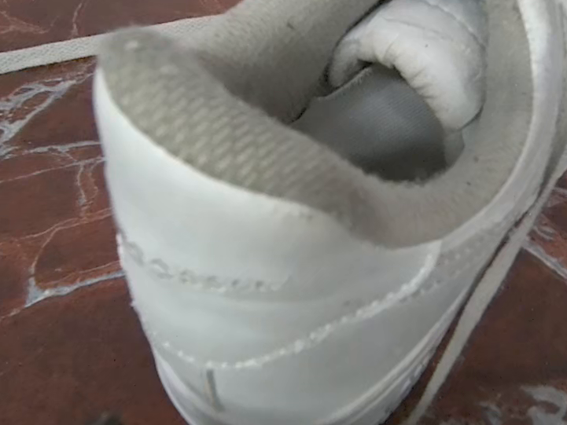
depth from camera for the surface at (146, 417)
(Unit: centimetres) 17.0 centimetres
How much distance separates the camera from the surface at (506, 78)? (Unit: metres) 0.115 metres
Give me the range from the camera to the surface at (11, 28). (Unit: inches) 9.9 inches
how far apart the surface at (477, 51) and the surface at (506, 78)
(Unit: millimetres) 14 millimetres
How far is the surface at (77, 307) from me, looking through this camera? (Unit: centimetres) 18.7 centimetres
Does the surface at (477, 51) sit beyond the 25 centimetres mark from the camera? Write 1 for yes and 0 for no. 0
